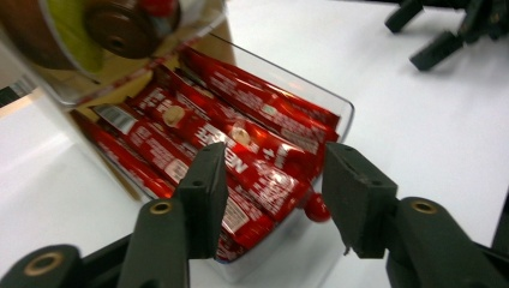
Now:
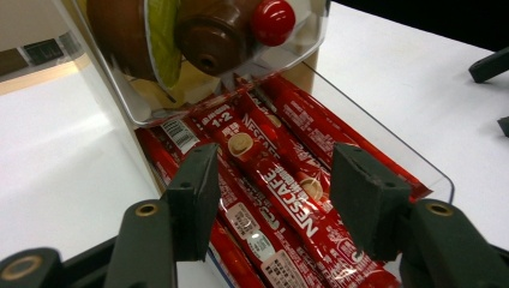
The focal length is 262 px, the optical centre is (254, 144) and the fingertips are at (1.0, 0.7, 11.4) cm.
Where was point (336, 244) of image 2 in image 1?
[264, 173]
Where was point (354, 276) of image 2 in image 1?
[280, 194]
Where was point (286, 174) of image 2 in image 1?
[215, 129]
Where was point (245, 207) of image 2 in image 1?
[182, 162]
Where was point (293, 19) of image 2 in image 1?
out of view
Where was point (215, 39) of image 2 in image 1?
[118, 22]
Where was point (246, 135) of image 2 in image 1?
[177, 106]
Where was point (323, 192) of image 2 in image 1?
[250, 137]
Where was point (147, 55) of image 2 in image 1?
[53, 41]
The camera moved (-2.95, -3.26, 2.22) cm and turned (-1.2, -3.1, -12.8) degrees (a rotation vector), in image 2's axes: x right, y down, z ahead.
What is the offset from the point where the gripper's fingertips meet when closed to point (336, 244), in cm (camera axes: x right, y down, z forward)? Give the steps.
Match in image 1: (264, 173)
Lens distortion: small
Without the rotation = (264, 173) rotated by (1.2, 3.1, 12.8) degrees = (272, 171)
Parallax in y = 171 - 244 = -73 px
Pixels from centre = 171 - 144 = 27 px
Depth = (focal length × move down - pixels from centre × move ahead) / parallax = (262 × (-3.26) - 27 × 2.22) / (-73) = (-854.12 - 59.94) / (-73) = -914.06 / (-73) = 12.5 cm
Right of the camera = (x - centre x) × depth / focal length = (336 - 254) × 12.5 / 262 = 3.9 cm
Down from the camera = (y - centre y) × depth / focal length = (244 - 144) × 12.5 / 262 = 4.8 cm
From the fingertips = (right, down, depth) - fingertips = (3.9, 4.8, 12.5) - (1.0, 0.7, 11.4) = (2.9, 4.1, 1.1) cm
Between the fingers? no
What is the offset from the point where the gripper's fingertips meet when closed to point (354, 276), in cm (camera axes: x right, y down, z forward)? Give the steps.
Match in image 1: (280, 194)
Lens distortion: small
Without the rotation = (280, 194) rotated by (1.2, 3.1, 12.8) degrees = (283, 195)
Parallax in y = 195 - 276 = -81 px
Pixels from centre = 195 - 144 = 51 px
Depth = (focal length × move down - pixels from centre × move ahead) / parallax = (262 × (-3.26) - 51 × 2.22) / (-81) = (-854.12 - 113.22) / (-81) = -967.34 / (-81) = 11.9 cm
Right of the camera = (x - centre x) × depth / focal length = (354 - 254) × 11.9 / 262 = 4.5 cm
Down from the camera = (y - centre y) × depth / focal length = (276 - 144) × 11.9 / 262 = 6.0 cm
From the fingertips = (right, down, depth) - fingertips = (4.5, 6.0, 11.9) - (1.0, 0.7, 11.4) = (3.5, 5.3, 0.5) cm
Between the fingers? no
